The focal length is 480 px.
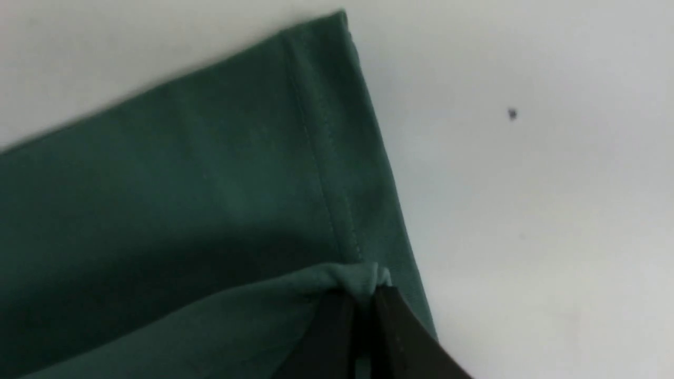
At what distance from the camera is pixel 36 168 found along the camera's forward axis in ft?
0.53

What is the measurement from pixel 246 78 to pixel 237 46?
10mm

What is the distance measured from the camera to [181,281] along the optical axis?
0.15 meters

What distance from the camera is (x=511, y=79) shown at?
136 mm

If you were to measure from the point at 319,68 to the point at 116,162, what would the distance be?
74mm

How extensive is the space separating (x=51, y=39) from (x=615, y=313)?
196 mm

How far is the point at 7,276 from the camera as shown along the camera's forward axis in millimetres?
157

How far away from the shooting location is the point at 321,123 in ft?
0.49

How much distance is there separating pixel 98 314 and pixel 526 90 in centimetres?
15.0

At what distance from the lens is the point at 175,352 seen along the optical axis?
0.504ft

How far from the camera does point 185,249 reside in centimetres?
15.3

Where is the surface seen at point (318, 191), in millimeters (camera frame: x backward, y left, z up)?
(-149, 9, 2)

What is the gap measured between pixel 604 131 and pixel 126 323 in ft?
0.52

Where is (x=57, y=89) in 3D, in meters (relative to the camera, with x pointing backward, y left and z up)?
(-0.160, 0.096, 0.036)

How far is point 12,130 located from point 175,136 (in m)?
0.06

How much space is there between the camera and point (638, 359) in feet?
0.44

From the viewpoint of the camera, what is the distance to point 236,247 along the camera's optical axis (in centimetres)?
15.1

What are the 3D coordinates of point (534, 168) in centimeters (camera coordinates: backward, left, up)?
(-13.6, -5.3, 0.9)
